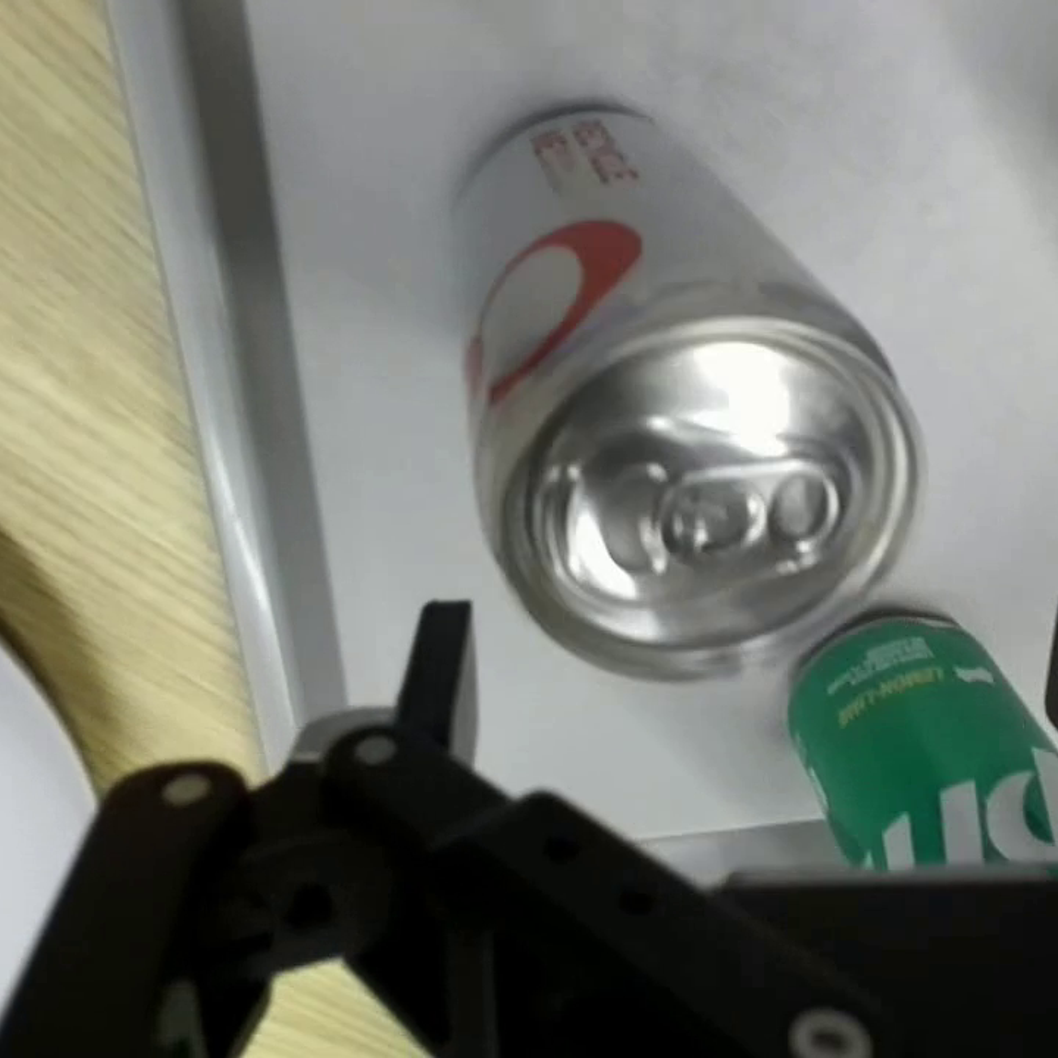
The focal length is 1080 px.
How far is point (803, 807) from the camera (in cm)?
32.7
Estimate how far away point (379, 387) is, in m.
0.234
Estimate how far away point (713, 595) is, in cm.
14.8
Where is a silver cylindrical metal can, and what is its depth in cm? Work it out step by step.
Pixel: (692, 396)
Opposite edges: (493, 555), (794, 260)
Size in pixels = √((794 - 493)² + (555 - 260)²) = 421 px
Physical size ≈ 5.7 cm
Distance = focal length · physical size / size in pixels = 1080 · 5.7 / 421 = 14.6 cm
